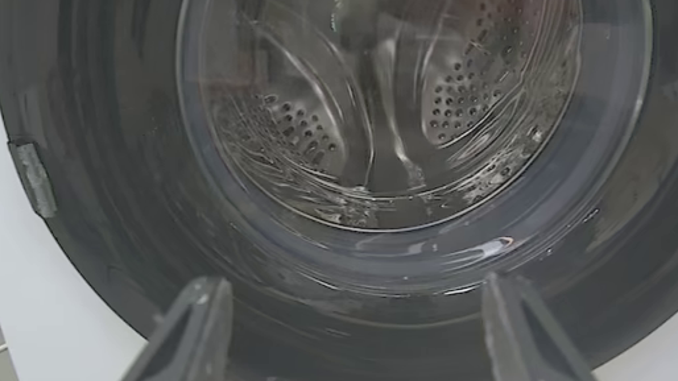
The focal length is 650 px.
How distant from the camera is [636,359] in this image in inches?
20.59

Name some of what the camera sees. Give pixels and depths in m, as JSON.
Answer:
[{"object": "door", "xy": [412, 63], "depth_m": 0.475}]

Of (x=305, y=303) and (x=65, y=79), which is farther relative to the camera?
(x=305, y=303)

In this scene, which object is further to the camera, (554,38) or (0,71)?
(554,38)

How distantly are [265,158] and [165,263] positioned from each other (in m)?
0.11

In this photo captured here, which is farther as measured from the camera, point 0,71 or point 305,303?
point 305,303

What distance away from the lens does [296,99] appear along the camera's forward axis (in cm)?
47.7

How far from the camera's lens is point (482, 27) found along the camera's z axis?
464 millimetres

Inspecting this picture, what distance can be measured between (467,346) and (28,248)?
0.32 meters

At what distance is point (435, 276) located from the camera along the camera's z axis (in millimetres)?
496

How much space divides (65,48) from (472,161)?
29.5 cm

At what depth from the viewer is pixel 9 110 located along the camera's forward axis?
0.39 meters

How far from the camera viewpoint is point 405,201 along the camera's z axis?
0.52 m

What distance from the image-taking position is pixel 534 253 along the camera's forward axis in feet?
1.57

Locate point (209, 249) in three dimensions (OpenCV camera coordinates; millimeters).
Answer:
(-88, 41, 448)

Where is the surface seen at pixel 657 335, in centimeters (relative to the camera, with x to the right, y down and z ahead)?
(26.4, 12.0, 51.5)

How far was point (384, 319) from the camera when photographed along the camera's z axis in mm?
470

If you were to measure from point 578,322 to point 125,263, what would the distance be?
31.6 centimetres
